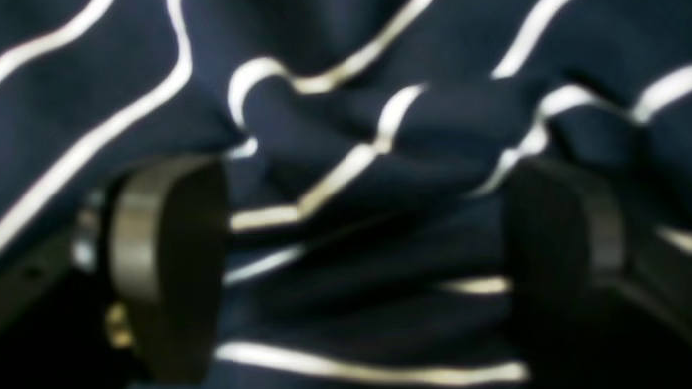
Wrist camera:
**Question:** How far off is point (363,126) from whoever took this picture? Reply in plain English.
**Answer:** The z-distance from the camera to point (363,126) is 0.11 m.

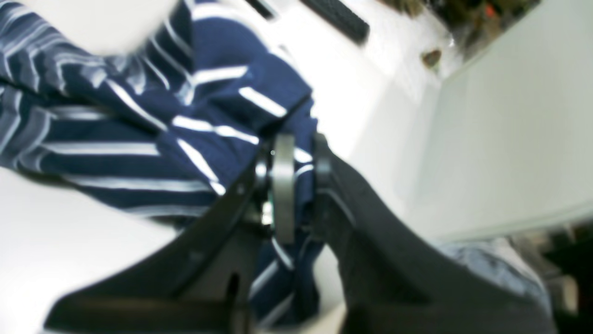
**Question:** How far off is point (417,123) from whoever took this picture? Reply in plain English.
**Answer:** The z-distance from the camera to point (417,123) is 0.66 m.

